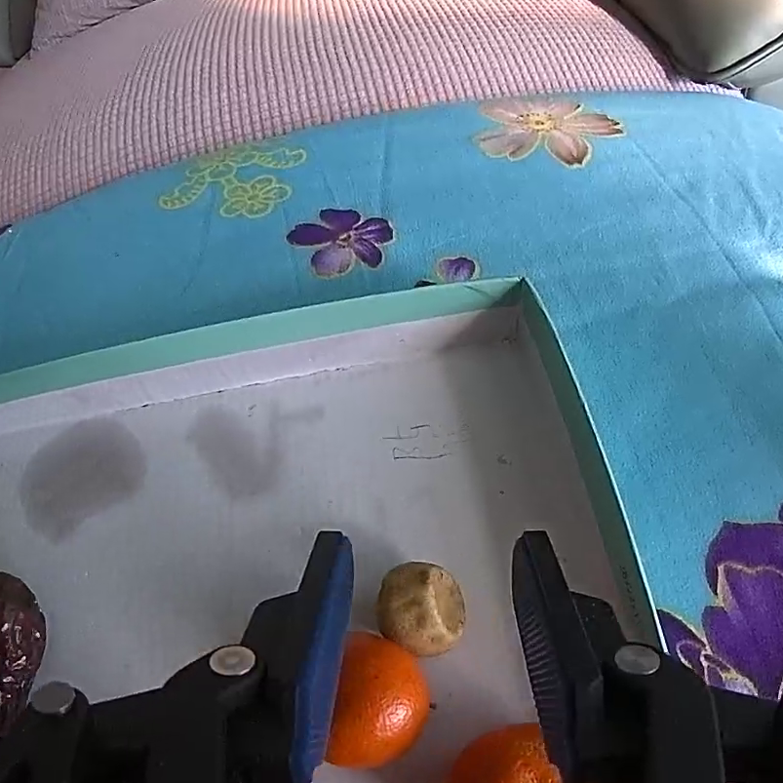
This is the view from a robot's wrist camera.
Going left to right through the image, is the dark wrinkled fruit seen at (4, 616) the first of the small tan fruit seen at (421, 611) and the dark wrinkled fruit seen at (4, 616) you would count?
Yes.
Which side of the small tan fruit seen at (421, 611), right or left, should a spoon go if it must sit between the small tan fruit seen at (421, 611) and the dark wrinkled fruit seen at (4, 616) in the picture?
Left.
